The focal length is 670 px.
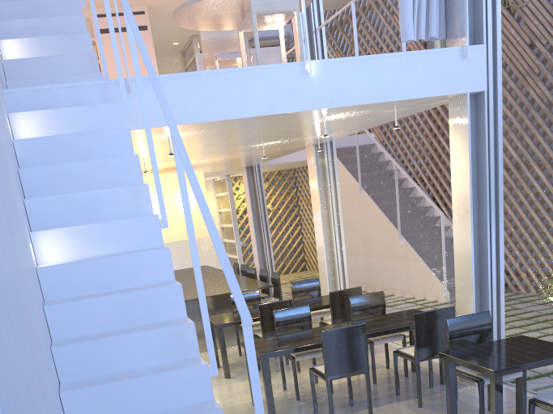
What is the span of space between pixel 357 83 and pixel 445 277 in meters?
2.73

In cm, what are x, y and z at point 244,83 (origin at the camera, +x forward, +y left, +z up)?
(272, 12, 41)

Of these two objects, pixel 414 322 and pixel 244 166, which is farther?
pixel 244 166

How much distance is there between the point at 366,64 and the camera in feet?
9.39

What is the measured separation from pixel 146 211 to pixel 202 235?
256 centimetres

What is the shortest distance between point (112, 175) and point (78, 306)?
585mm

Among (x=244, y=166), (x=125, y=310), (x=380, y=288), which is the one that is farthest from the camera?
(x=244, y=166)

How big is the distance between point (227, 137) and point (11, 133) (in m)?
1.19

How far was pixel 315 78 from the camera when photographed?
280 cm

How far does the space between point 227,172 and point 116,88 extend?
4.65 m

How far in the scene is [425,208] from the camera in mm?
6188

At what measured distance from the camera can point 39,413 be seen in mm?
1031

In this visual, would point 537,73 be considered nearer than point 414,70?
No

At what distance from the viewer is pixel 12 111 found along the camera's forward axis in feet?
8.18

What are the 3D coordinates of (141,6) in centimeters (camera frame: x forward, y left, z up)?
(646, 112, 155)

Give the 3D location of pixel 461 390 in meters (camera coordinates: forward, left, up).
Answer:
(2.96, -0.85, -0.80)

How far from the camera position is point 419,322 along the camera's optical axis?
2.80 meters

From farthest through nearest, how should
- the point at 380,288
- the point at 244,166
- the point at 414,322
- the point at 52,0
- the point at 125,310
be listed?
the point at 244,166, the point at 380,288, the point at 52,0, the point at 414,322, the point at 125,310

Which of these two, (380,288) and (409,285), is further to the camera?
(380,288)

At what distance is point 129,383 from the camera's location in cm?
158

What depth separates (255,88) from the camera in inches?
108

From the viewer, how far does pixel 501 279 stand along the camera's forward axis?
303 cm

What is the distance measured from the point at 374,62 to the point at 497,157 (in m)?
0.66
